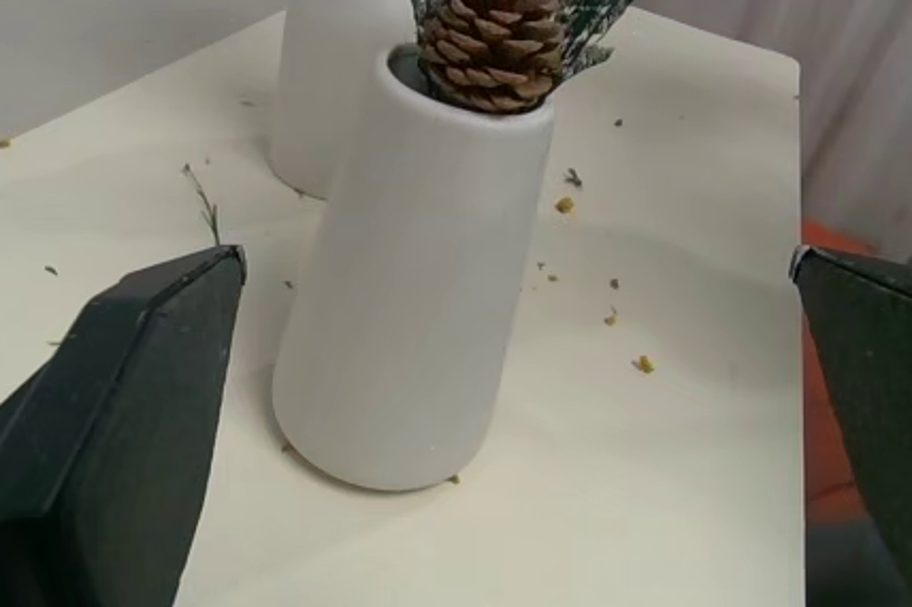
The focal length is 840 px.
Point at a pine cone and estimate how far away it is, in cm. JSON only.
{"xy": [493, 33], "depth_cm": 21.4}
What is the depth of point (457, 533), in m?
0.274
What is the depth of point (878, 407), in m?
0.085
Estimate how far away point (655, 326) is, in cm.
39.2
